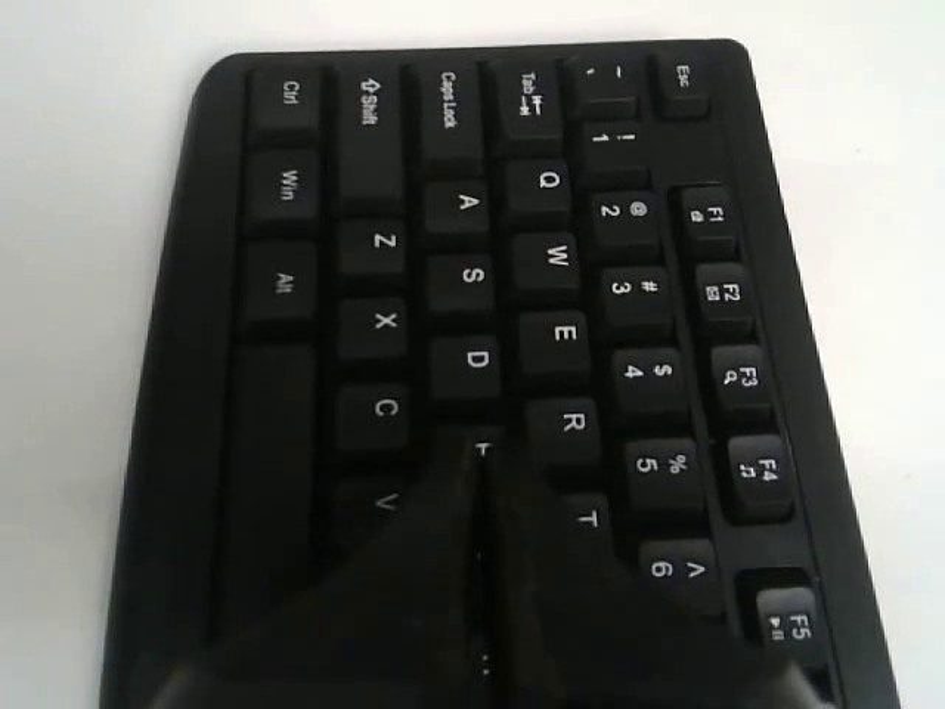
Q: Tell me whether the jaws would still fall short of the keyboard seen at column 473, row 272 once pushed 1 inch along their axis. (Y/N)
A: Y
Q: Identify whether the end effector should move up or down in the wrist image to point at the keyboard seen at column 473, row 272.
A: up
